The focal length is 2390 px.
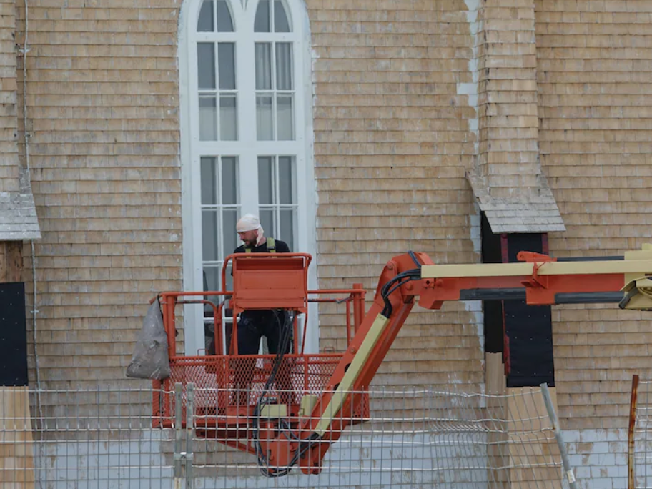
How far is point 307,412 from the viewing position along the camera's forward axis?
18.2 metres

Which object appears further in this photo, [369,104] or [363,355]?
[369,104]

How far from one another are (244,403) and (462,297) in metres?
2.71

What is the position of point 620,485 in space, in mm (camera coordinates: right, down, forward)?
(3005, 2458, 24317)

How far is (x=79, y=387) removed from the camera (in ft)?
75.6

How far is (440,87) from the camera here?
24.5m

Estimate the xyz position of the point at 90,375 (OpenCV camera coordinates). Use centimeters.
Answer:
(-227, 126, 2300)

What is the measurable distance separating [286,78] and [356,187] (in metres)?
1.35

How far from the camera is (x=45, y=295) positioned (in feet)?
75.3

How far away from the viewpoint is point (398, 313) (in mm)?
17813

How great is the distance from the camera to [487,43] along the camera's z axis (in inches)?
943

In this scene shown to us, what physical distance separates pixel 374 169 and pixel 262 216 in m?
1.23

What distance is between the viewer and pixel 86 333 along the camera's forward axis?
23059 mm

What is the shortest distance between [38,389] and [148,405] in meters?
1.08

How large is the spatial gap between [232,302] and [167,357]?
698mm

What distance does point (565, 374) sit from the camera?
24.2 metres

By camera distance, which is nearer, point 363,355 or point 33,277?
point 363,355

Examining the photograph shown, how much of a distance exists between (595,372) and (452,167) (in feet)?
8.37

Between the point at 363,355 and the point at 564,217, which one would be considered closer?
the point at 363,355

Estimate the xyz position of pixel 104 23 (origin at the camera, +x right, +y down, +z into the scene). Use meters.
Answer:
(-2.18, -2.17, 23.47)

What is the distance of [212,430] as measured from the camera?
725 inches
